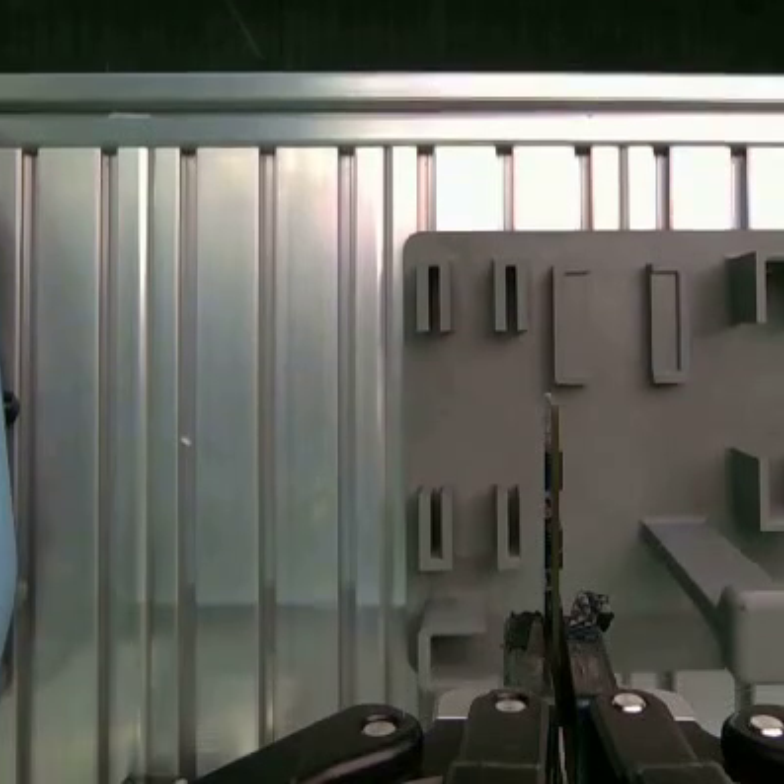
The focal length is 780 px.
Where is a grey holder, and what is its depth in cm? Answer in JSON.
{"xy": [676, 340], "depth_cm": 37.8}
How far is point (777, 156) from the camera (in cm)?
39.7
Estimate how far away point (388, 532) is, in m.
0.39
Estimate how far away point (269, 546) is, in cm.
38.6
